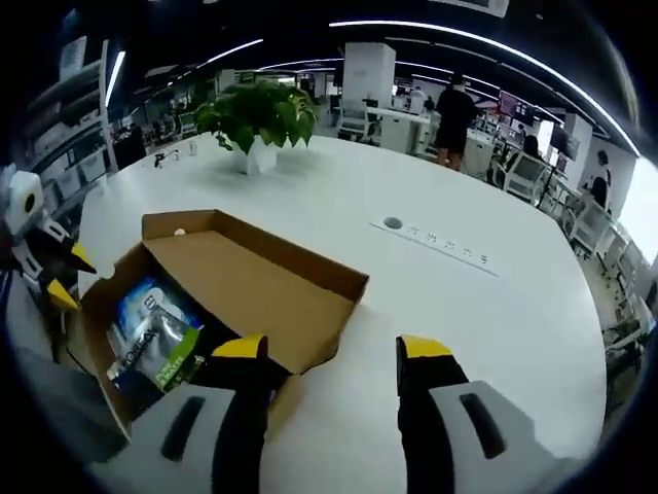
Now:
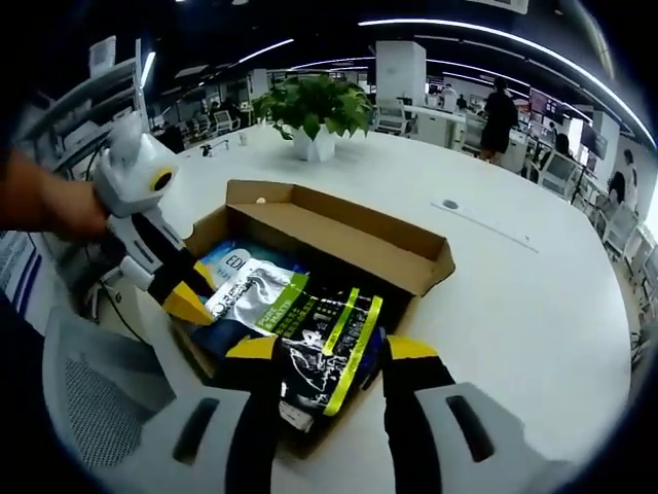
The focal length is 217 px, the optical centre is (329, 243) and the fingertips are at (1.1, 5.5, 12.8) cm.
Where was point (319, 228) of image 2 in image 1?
[231, 266]
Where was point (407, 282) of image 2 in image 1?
[293, 350]
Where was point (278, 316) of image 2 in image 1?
[171, 373]
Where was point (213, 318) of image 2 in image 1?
[124, 368]
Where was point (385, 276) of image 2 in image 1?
[275, 339]
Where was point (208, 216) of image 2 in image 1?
[127, 253]
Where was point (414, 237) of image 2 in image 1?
[333, 275]
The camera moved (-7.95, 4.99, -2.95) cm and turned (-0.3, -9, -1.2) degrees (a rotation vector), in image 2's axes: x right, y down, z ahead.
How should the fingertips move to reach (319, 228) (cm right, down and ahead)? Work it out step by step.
Same point in image 1: (231, 266)
Lens distortion: too large to triangulate
Estimated depth ≈ 30.0 cm
Right of the camera = (x - centre x) · depth / focal length = (319 - 329) · 30.0 / 217 = -1.4 cm
Down from the camera = (y - centre y) · depth / focal length = (228 - 243) · 30.0 / 217 = -2.1 cm
Offset = (right, down, depth) - fingertips = (-1.4, -2.1, 30.0) - (1.1, 5.5, 12.8) = (-2.5, -7.6, 17.2) cm
Would the fingertips close on that exact spot? no
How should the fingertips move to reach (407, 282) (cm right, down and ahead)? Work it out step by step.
Same point in image 1: (293, 350)
Lens distortion: too large to triangulate
Estimated depth ≈ 19.0 cm
Right of the camera ≈ 7.2 cm
Down from the camera ≈ 3.7 cm
Offset = (right, down, depth) - fingertips = (7.2, 3.7, 19.0) - (1.1, 5.5, 12.8) = (6.1, -1.8, 6.2) cm
Would the fingertips close on that exact spot? no
